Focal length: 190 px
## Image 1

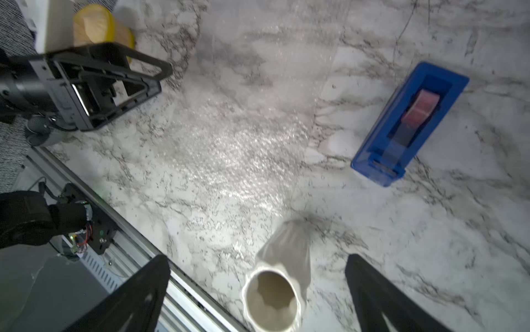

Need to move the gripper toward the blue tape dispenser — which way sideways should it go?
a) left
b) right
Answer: b) right
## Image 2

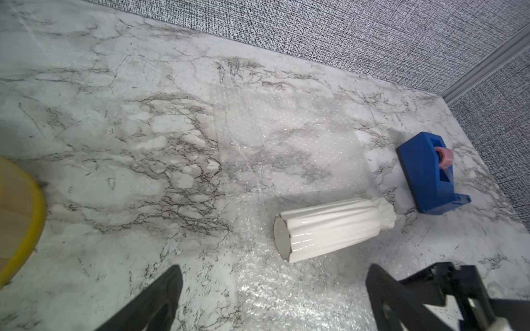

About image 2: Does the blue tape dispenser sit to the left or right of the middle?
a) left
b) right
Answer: b) right
